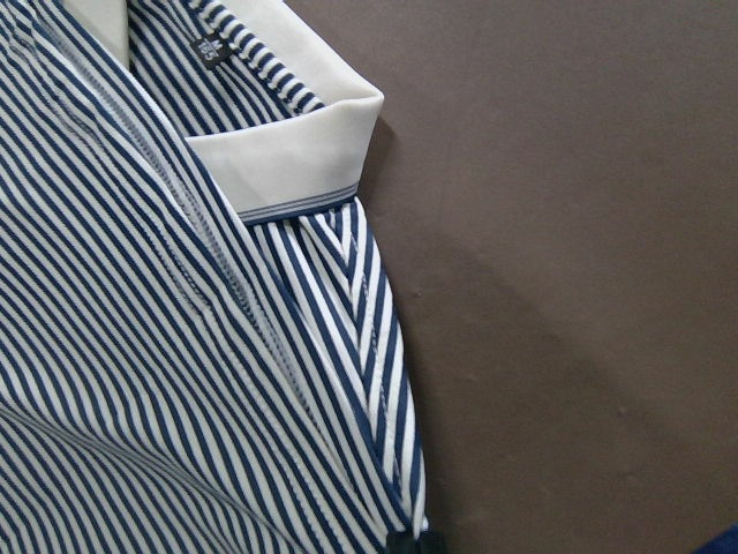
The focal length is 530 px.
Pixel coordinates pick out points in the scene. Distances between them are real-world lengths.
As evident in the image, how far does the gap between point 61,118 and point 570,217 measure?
0.217 m

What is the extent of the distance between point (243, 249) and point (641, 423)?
16.5cm

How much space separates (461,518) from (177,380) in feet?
0.406

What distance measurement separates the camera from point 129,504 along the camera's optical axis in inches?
8.53

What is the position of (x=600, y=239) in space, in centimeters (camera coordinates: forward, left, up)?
(20.7, -8.9, 1.4)

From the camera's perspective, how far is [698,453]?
195 mm

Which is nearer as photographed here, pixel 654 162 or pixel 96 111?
pixel 654 162

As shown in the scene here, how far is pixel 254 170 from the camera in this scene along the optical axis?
0.217m

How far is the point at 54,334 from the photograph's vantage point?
0.222 m

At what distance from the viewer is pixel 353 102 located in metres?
0.213

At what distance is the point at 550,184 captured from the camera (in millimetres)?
212

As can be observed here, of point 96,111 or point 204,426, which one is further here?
point 96,111

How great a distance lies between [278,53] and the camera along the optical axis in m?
0.228

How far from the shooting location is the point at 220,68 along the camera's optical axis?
233 millimetres

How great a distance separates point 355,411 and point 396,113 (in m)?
0.123

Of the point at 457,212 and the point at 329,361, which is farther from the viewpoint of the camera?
the point at 457,212

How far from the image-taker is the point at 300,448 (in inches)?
7.63

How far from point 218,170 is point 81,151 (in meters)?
0.060

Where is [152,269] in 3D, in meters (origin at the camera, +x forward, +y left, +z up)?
(0.211, 0.086, 0.002)

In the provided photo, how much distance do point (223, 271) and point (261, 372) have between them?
42mm

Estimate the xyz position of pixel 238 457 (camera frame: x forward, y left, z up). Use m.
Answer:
(0.198, 0.049, -0.068)
